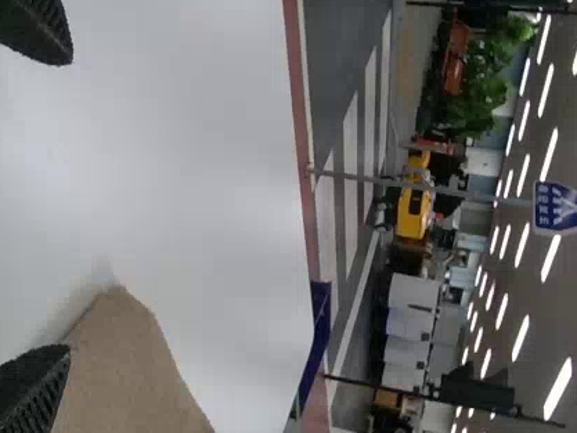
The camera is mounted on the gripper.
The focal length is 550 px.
<question>ok so the spot at (98, 234) and the spot at (325, 321), which one is further away from the camera in this shot
Reply in plain English.</question>
<answer>Of the spot at (98, 234) and the spot at (325, 321), the camera is farther from the spot at (325, 321).</answer>
<question>So how far away from us is the spot at (411, 335) in this picture (meters)? Reply in plain English.</question>
<answer>The spot at (411, 335) is at a depth of 9.01 m.</answer>
<question>Who's closer to the camera, the spot at (191, 158) or the spot at (42, 74)? Reply in plain English.</question>
<answer>Out of the spot at (191, 158) and the spot at (42, 74), closest to the camera is the spot at (42, 74).</answer>
<question>What distance is the spot at (305, 104) from the camera at (meters)? Reply in plain English.</question>
<answer>Along the camera's viewing axis, the spot at (305, 104) is 3.64 m out.</answer>
<question>The spot at (439, 418) is how far from the camera (meters)? Reply in plain English.</question>
<answer>The camera is separated from the spot at (439, 418) by 10.27 m.</answer>
